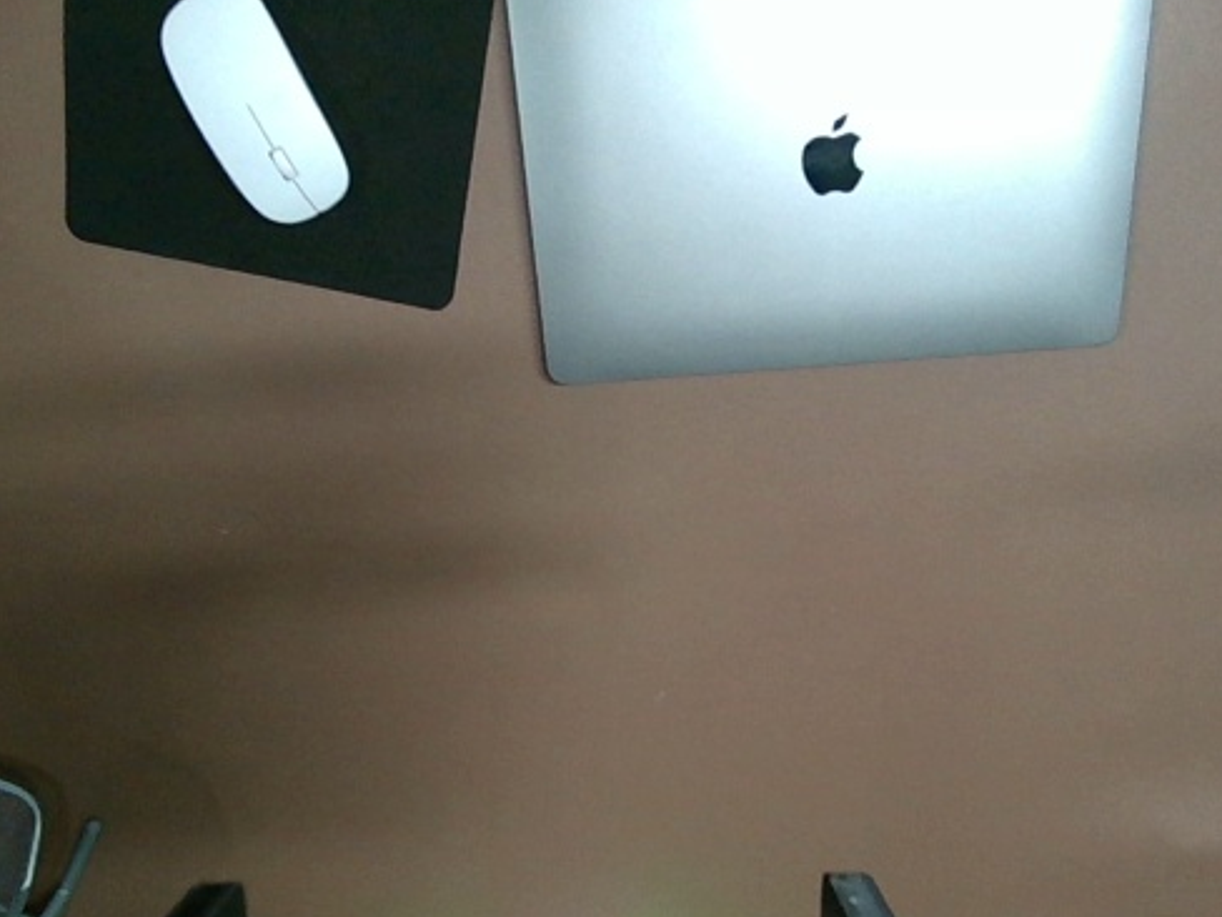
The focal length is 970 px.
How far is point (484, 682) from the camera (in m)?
0.60
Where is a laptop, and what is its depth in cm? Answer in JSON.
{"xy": [820, 144], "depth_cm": 47.9}
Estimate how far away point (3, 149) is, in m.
0.49
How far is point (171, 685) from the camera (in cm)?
60.9
